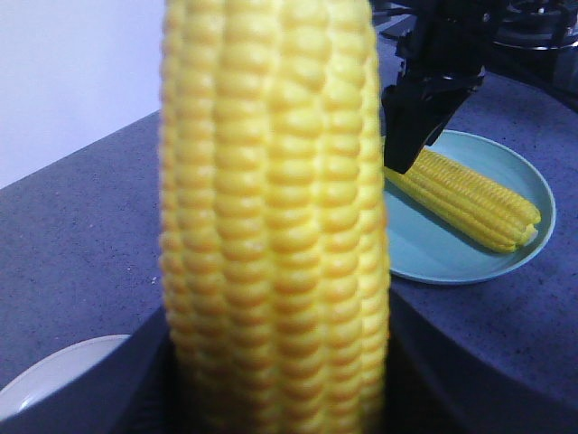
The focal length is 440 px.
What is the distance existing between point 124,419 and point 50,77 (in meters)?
0.566

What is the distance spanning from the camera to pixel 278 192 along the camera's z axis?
0.074 meters

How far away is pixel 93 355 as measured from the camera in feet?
1.159

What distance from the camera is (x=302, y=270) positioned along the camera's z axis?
0.076 metres

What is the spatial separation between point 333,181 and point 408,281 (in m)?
0.333

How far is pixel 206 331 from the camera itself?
82mm

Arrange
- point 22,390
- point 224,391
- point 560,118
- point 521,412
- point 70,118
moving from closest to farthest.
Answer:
point 521,412 < point 224,391 < point 22,390 < point 560,118 < point 70,118

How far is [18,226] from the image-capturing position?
513 mm

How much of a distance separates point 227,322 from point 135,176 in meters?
0.496

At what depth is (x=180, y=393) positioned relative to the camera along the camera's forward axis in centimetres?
9.0

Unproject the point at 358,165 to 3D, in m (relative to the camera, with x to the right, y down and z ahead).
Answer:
(0.015, -0.006, 0.080)

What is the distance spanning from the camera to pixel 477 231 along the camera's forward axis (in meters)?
0.386

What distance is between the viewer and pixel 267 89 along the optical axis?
72 mm

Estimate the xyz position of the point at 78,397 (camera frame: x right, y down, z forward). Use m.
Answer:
(-0.030, 0.031, 0.069)

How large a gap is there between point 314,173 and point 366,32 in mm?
28

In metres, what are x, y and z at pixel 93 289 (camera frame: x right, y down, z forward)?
(-0.172, 0.088, 0.428)

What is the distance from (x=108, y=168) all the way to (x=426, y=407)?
1.810 ft

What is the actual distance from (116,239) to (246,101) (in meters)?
0.437

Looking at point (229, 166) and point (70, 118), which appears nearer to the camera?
point (229, 166)

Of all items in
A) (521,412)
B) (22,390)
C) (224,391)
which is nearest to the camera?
(521,412)

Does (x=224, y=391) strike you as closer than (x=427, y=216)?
Yes

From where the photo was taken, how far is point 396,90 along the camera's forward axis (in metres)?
0.348
